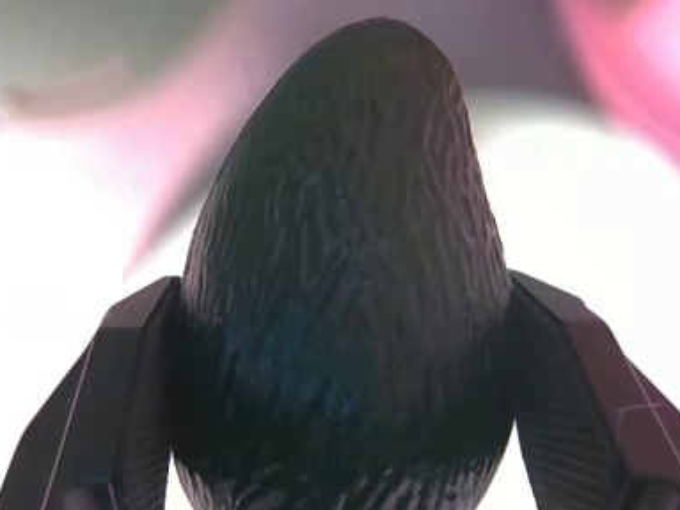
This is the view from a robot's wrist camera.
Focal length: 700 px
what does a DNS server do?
Translates domain names into IP addresses
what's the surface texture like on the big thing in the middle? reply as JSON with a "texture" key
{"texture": "bumpy and wrinkled"}
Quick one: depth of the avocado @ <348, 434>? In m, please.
About 0.091 m.
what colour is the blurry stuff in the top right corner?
It's pink.
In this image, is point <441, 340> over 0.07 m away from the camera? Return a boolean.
True
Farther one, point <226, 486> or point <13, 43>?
Point <13, 43>.
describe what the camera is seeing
A close-up of a dark, rounded object that tapers toward the top, sitting between two dark gripper fingers, with a blurry pink, grey and white background.
